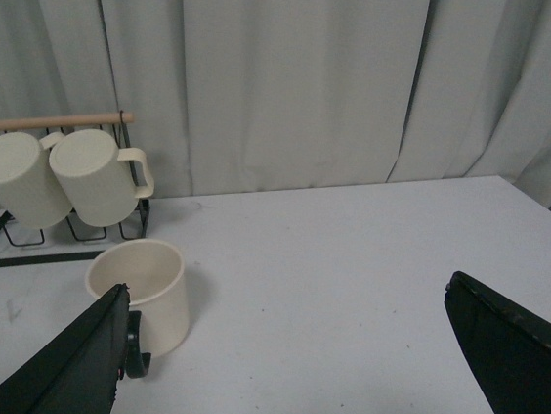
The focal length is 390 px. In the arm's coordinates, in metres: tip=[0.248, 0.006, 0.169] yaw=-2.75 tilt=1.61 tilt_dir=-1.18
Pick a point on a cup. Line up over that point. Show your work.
Cup: pixel (148, 264)
Going straight down, the gripper lands: below the picture
Gap right in the picture ≈ -0.113 m
Gap up in the picture ≈ 0.265 m
Picture right, in the arm's axes = (cos(yaw), sin(yaw)) = (cos(-2.75), sin(-2.75)) = (-0.924, -0.382)
Picture up, in the arm's axes = (-sin(yaw), cos(yaw)) = (0.382, -0.924)
Move = gap right * picture right + gap up * picture up = -0.113 * (-0.924, -0.382) + 0.265 * (0.382, -0.924) = (0.206, -0.202) m
Target = tip + move = (0.248, 0.006) + (0.206, -0.202) = (0.454, -0.196) m
Length of the move = sqrt(0.206^2 + (-0.202)^2) = 0.289 m
Already lined up (within 0.02 m)? 0.289 >= 0.02, so no
